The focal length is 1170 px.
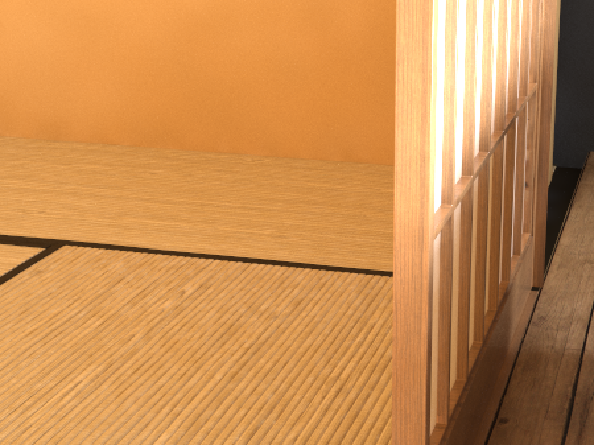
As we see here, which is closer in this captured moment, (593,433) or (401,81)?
(401,81)

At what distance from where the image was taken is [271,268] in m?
2.42

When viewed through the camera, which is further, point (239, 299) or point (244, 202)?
point (244, 202)

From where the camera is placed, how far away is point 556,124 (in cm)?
330

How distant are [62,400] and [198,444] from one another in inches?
10.5

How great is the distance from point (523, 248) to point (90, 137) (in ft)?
5.50

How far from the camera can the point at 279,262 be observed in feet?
8.04

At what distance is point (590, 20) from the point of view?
10.4ft

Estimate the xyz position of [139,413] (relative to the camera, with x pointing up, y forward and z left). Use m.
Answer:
(-0.29, 1.82, 0.24)

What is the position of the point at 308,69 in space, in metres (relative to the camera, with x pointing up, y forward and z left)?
(0.42, 3.17, -0.03)

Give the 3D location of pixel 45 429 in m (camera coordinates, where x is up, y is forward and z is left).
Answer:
(-0.30, 1.78, 0.37)

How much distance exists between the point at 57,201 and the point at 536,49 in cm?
130

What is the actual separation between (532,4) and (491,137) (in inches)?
18.4

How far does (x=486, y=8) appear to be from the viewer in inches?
62.8

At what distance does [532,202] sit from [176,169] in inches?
48.0

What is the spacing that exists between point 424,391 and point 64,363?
857 mm

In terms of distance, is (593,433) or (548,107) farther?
(548,107)

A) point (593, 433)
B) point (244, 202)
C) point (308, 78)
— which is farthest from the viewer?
point (308, 78)

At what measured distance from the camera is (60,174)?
313cm

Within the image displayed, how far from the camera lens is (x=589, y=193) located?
9.49 feet

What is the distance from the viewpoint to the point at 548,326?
210 cm

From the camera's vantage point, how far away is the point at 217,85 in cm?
327

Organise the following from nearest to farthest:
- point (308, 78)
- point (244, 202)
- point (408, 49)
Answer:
point (408, 49) < point (244, 202) < point (308, 78)
